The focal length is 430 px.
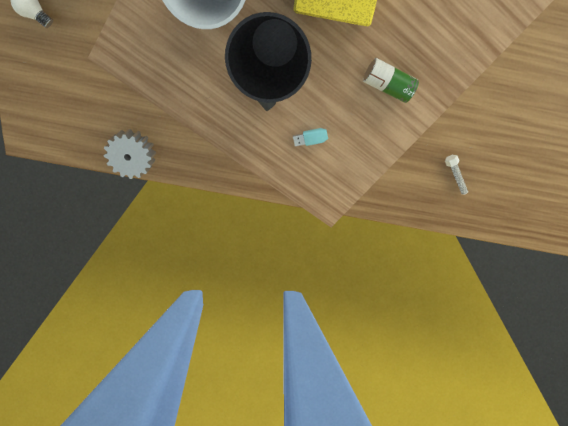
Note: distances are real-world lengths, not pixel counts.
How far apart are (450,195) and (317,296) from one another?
1.473 feet

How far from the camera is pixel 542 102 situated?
0.46 metres

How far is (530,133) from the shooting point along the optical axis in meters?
0.48

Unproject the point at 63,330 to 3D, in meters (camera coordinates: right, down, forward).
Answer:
(-0.364, 0.193, 0.716)

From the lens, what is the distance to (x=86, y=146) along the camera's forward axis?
512mm

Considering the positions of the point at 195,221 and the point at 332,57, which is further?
the point at 195,221

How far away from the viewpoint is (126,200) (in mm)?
1308

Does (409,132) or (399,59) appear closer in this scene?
(399,59)

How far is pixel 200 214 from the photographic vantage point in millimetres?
1094

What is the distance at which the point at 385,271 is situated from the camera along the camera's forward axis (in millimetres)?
1026

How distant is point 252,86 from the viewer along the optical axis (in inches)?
15.57

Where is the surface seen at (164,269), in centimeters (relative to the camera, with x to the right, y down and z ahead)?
(-24.5, 11.6, 89.0)

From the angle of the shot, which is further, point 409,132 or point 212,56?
point 409,132

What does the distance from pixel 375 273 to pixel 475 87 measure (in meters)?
0.62

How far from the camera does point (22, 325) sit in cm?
159.1

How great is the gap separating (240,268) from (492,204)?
55.4cm

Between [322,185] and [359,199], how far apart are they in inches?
1.93
